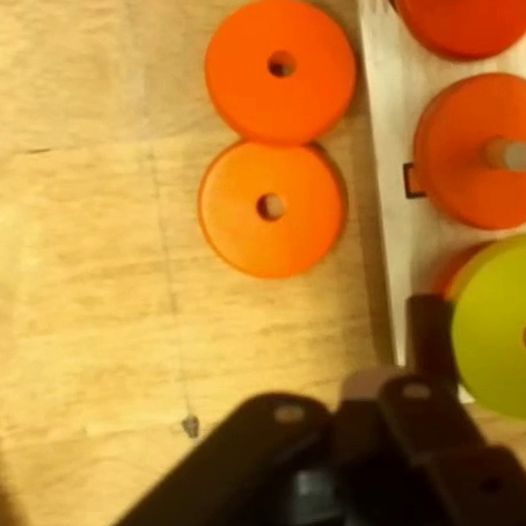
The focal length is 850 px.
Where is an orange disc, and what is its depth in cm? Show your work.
Position in the image: (279, 58)
Edges: (205, 72), (355, 72)
Size in the image = 355 - 205 = 150 px
Physical size ≈ 3.6 cm
Depth = focal length · physical size / size in the image = 850 · 3.6 / 150 = 20.4 cm
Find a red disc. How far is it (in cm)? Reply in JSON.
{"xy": [465, 23], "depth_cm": 20.5}
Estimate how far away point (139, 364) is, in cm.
22.8
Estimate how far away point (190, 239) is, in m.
0.23
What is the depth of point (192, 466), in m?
0.11
